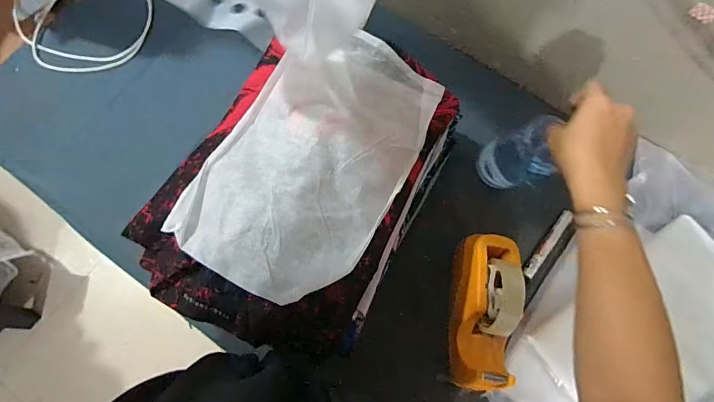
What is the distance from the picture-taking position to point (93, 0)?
76.6 cm

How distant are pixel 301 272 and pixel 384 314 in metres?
0.221

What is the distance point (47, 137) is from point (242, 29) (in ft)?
1.294

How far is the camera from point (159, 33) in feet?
2.468

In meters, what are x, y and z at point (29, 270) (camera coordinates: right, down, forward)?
(-1.083, 0.232, 1.331)

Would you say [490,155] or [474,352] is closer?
[474,352]

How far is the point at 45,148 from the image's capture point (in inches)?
26.13

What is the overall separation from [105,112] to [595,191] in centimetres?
73.0

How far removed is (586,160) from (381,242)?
0.212 m

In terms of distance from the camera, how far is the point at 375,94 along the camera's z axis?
1.564 feet

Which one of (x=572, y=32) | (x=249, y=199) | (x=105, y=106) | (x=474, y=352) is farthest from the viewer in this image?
(x=105, y=106)

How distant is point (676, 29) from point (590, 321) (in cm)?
36.3

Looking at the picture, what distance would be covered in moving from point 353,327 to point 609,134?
0.314 m

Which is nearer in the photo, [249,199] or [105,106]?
[249,199]

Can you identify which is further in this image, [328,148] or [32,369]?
[32,369]

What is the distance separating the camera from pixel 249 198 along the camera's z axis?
431 millimetres

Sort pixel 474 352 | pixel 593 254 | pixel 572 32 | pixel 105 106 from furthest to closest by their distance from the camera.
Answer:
pixel 105 106
pixel 572 32
pixel 474 352
pixel 593 254

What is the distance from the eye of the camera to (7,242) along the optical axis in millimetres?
1191

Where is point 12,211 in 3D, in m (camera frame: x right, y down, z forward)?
(-1.227, 0.037, 1.438)

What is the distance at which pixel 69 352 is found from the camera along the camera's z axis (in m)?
1.280

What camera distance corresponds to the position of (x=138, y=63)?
0.730 metres

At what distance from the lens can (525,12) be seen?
59.7 centimetres

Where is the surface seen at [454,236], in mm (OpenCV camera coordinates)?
(149, 55, 646)
